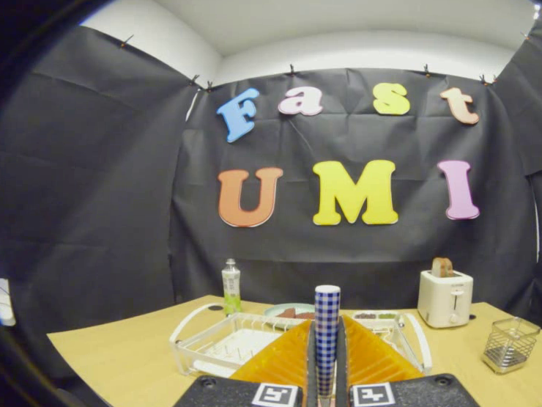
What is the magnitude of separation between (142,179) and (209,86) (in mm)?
841

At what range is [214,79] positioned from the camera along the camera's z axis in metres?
1.492

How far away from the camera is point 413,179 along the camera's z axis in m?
0.874

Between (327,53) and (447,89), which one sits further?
(327,53)

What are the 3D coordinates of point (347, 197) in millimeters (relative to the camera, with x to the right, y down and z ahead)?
(315, -31, 946)

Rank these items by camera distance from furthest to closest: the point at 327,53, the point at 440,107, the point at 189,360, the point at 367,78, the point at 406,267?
the point at 327,53
the point at 367,78
the point at 440,107
the point at 406,267
the point at 189,360

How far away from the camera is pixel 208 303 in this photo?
34.61 inches

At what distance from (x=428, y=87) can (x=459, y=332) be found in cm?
136.8

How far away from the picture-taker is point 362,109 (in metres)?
1.034

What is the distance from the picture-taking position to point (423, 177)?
2.819 ft

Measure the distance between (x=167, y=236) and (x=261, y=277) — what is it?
0.556 metres

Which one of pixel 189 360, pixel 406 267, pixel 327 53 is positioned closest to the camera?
pixel 189 360

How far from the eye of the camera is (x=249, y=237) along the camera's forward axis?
104.2 cm

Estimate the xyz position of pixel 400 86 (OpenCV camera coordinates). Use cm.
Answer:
(64.7, -77.8, 100.6)

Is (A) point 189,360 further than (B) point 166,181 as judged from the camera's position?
No

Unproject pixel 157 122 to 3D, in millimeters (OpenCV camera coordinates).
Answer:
(-644, -508, 1096)

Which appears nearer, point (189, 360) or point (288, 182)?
point (189, 360)

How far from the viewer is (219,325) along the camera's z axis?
0.440m

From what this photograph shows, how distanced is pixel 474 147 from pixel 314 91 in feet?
2.904

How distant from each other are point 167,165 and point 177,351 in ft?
3.554

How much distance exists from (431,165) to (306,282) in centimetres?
80.7

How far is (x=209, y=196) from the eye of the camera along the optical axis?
3.770 ft

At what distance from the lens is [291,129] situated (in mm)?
1114
